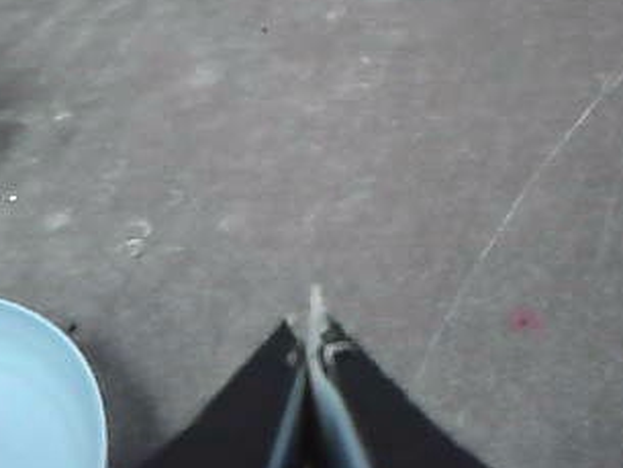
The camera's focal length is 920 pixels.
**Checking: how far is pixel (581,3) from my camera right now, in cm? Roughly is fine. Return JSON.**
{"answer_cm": 46}

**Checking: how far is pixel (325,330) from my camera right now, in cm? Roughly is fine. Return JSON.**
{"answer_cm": 13}

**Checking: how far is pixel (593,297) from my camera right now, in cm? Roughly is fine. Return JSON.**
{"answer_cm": 30}

